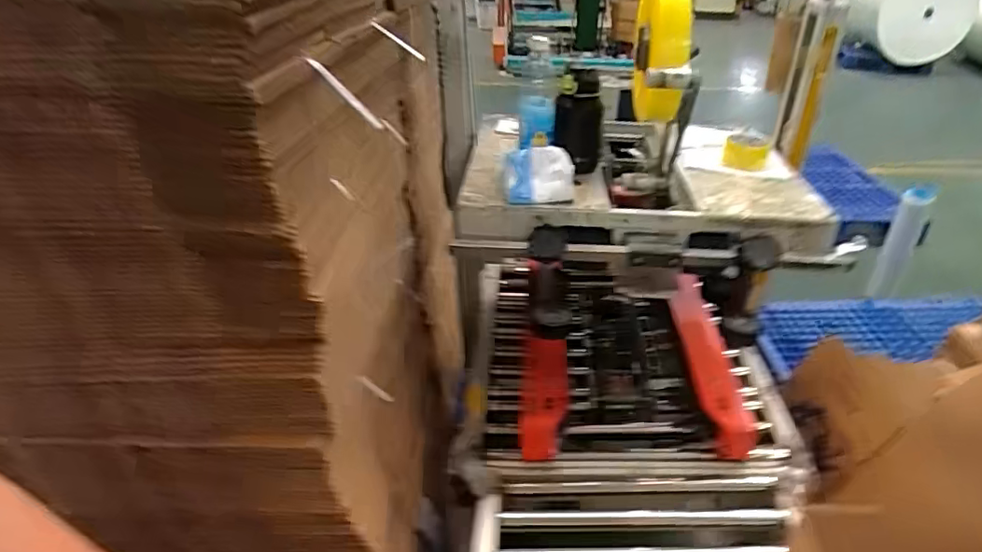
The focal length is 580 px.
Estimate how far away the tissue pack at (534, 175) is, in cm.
99.9
